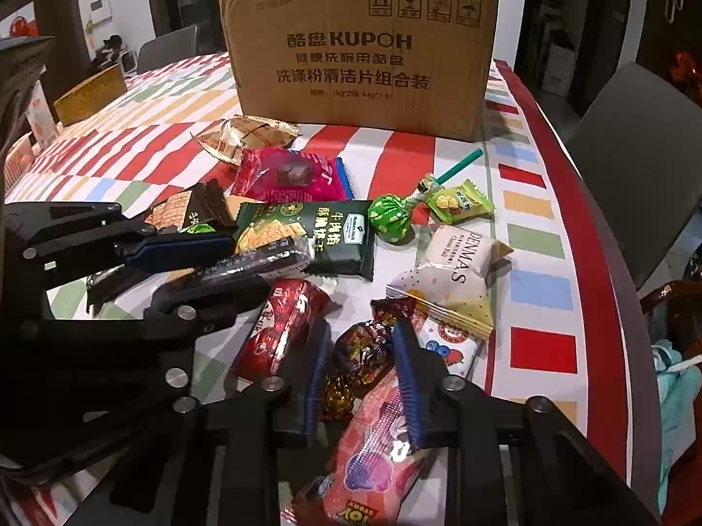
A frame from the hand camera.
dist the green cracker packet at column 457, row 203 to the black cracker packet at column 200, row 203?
About 0.164 m.
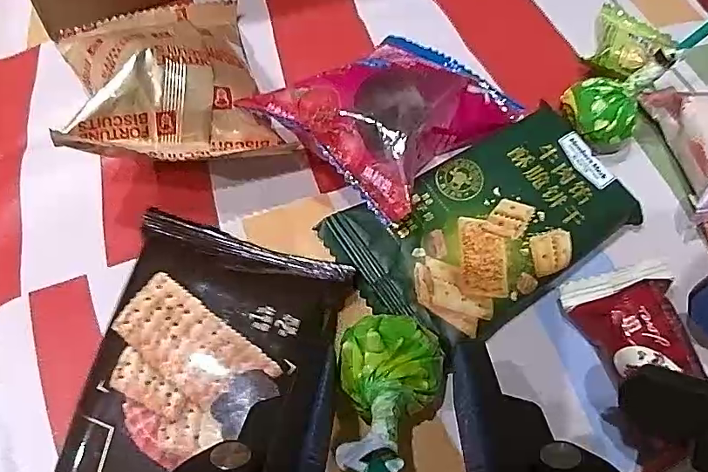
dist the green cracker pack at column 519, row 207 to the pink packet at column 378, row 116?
About 0.047 m.
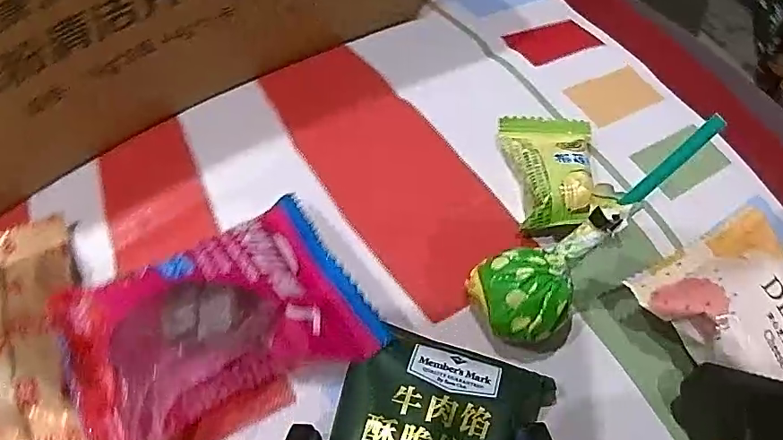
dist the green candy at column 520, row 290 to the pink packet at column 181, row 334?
About 0.076 m.
